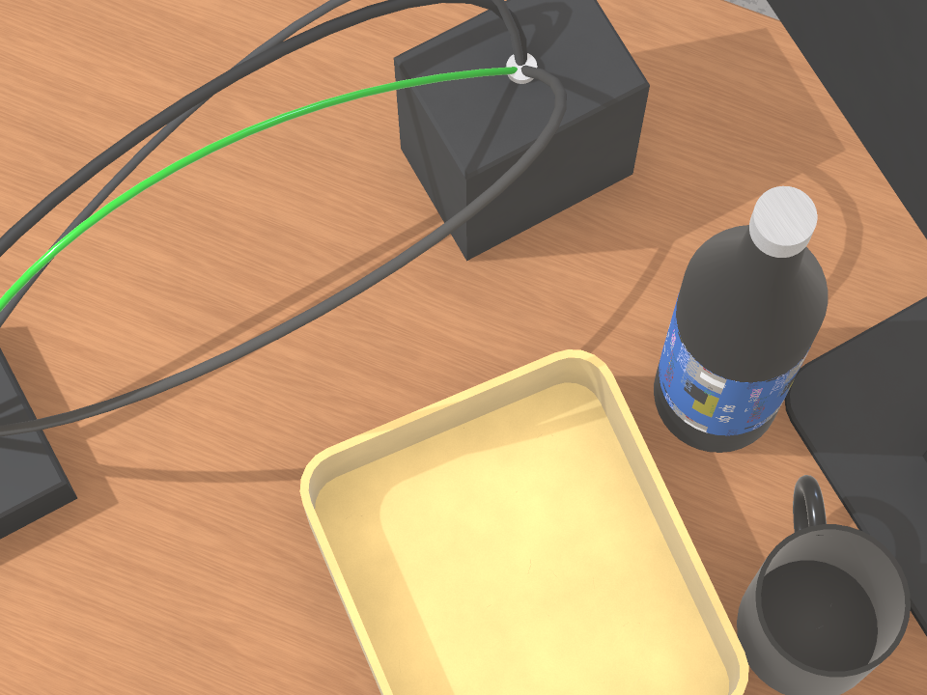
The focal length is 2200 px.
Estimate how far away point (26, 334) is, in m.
1.33
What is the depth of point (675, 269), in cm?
134.5
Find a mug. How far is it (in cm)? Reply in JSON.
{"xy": [822, 604], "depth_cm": 128.0}
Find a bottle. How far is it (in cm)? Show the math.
Position in the image: (742, 326)
Opposite edges: (681, 286), (808, 349)
Apparent size = sqrt((808 - 681)**2 + (349 - 286)**2) = 142 px
Physical size ~ 7.3 cm
Depth = focal length * physical size / apparent size = 2200 * 7.3 / 142 = 113.1 cm
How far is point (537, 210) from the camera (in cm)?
132.9
